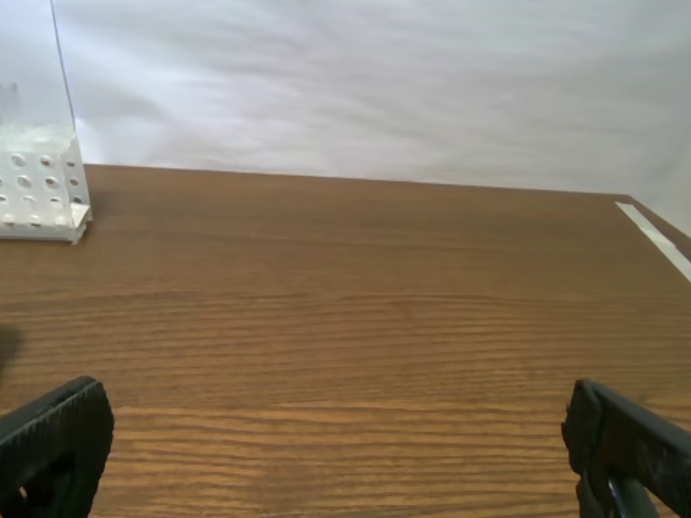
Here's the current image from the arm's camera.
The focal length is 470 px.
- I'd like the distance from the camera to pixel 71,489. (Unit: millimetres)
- 86 millimetres
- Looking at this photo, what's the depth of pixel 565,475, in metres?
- 0.288 metres
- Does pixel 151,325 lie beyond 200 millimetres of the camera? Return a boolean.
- true
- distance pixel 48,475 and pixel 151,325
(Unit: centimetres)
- 28.8 centimetres
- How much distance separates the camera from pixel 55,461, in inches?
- 3.1 inches
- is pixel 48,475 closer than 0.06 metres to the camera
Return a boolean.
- false
